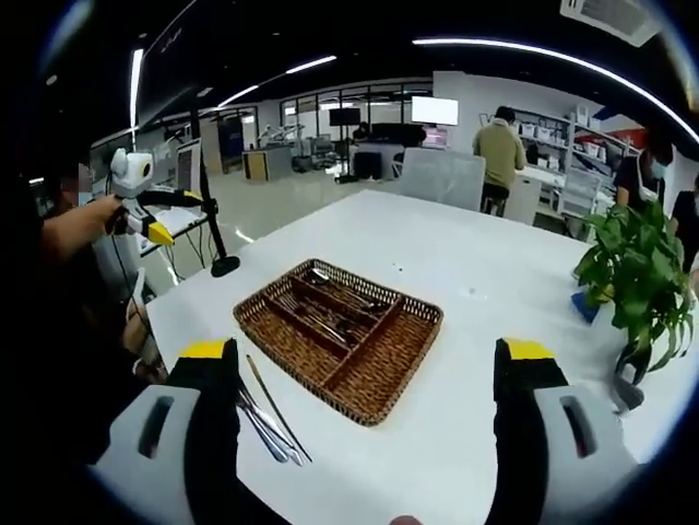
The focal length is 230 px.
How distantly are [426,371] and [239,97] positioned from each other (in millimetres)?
7367

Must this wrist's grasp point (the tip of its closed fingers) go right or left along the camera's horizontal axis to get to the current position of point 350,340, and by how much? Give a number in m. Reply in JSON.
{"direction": "left", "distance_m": 0.033}

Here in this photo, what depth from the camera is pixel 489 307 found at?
0.46 metres

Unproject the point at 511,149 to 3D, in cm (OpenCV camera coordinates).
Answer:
(137.8, -86.4, 166.7)

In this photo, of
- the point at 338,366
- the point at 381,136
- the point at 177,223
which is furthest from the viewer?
the point at 381,136

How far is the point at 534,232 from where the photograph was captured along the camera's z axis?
2.612 ft

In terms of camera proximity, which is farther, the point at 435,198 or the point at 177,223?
the point at 435,198

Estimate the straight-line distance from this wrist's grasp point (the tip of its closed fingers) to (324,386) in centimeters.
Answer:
23.9

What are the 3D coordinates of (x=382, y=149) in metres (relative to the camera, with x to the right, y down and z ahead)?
(0.418, -1.850, 4.270)

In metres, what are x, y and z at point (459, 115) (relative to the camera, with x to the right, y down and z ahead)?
(2.189, -2.869, 4.275)

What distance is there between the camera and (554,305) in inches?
16.92

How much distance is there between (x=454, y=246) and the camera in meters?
0.71

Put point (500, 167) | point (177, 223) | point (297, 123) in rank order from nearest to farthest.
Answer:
point (177, 223), point (500, 167), point (297, 123)

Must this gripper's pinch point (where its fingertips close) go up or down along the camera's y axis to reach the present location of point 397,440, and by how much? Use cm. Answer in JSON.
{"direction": "down", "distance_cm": 22.8}

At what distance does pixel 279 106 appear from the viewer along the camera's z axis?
5616 millimetres

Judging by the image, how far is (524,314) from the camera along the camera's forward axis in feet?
1.40

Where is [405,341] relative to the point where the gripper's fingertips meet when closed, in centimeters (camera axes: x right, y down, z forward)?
(7.2, 12.9, 27.3)

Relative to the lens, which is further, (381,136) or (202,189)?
(381,136)

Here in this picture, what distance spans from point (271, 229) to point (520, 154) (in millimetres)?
2911

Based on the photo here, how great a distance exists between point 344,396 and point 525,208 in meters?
2.79

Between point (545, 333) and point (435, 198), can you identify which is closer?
point (545, 333)

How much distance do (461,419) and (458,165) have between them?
1049 millimetres

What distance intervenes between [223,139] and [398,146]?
16.029 ft

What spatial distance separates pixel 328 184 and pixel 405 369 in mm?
4328

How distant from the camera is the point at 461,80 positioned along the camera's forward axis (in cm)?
382.7

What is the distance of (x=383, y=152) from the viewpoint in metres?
4.28

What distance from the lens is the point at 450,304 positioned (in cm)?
48.6
